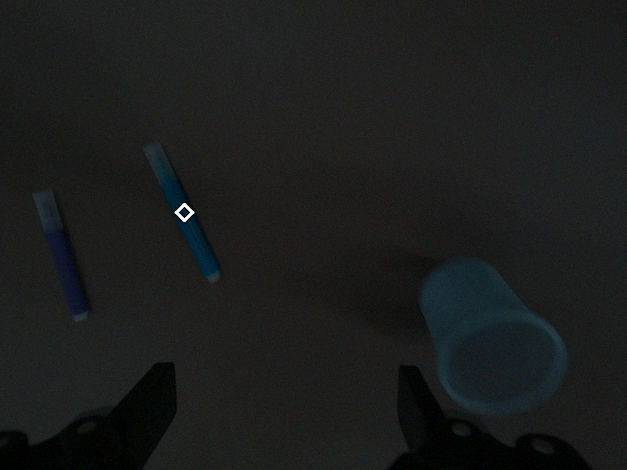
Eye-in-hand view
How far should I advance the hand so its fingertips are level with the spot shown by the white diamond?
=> 18.5 centimetres
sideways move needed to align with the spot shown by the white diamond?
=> left: 10.5 centimetres
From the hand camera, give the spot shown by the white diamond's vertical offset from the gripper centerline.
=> up: 6.0 centimetres
